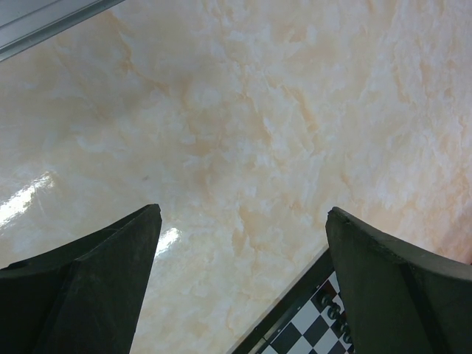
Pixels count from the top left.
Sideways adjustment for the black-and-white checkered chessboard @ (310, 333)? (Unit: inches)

Right 3.2 inches

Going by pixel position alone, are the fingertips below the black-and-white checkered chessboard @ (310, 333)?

No

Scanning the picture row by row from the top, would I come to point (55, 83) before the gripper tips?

Yes

